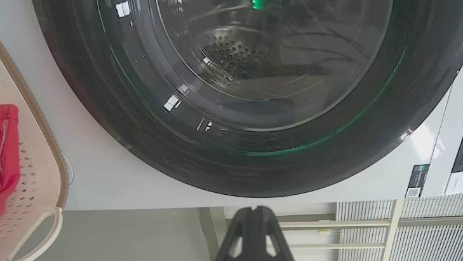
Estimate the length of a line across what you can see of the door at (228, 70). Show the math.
Physical size ≈ 45.6 cm
Edge pixels: (61, 70), (458, 70)
Size in pixels = 458 − 61 = 397 px
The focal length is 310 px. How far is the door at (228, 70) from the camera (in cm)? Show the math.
Depth = focal length × physical size ÷ size in pixels = 310 × 45.6 ÷ 397 = 35.6 cm
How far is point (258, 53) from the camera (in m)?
0.406
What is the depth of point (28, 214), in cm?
43.0
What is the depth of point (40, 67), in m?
0.397
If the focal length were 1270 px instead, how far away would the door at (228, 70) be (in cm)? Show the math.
Depth = focal length × physical size ÷ size in pixels = 1270 × 45.6 ÷ 397 = 145.9 cm
